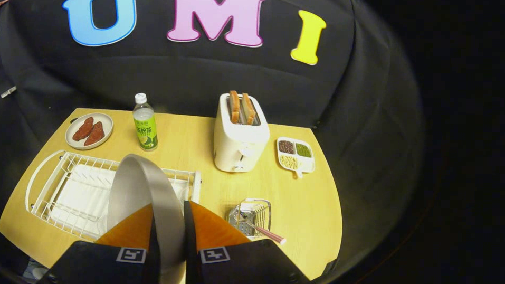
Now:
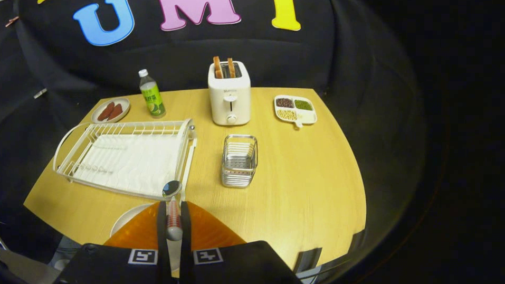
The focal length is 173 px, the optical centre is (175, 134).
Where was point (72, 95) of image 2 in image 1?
[43, 97]
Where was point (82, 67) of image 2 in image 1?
[60, 68]
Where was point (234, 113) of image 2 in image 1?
[242, 163]
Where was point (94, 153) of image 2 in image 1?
[71, 189]
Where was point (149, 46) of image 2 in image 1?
[146, 55]
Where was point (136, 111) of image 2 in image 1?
[121, 135]
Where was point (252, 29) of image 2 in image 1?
[268, 57]
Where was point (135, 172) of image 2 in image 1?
hidden
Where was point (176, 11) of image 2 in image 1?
[192, 19]
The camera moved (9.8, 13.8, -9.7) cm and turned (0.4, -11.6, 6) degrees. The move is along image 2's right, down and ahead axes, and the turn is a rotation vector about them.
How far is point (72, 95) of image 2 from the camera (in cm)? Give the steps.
In image 1: (43, 97)
Lens distortion: too large to triangulate
Estimated depth ≈ 97.9 cm
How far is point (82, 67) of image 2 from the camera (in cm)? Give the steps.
In image 1: (60, 68)
Lens distortion: too large to triangulate
Estimated depth ≈ 83.0 cm
